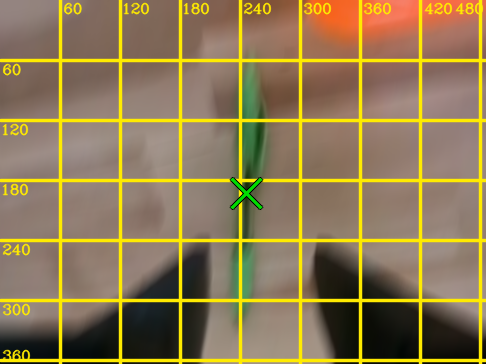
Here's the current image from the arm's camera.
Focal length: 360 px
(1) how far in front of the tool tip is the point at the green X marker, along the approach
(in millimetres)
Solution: 80
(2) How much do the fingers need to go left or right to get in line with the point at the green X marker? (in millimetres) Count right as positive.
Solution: -4
